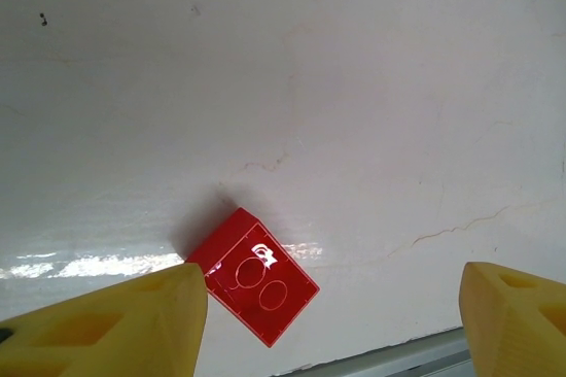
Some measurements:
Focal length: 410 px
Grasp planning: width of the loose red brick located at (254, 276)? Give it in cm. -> The loose red brick located at (254, 276): about 3.1 cm.
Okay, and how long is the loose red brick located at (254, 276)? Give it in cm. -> About 5.2 cm.
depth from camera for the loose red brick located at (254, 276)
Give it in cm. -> The depth is 16.0 cm.
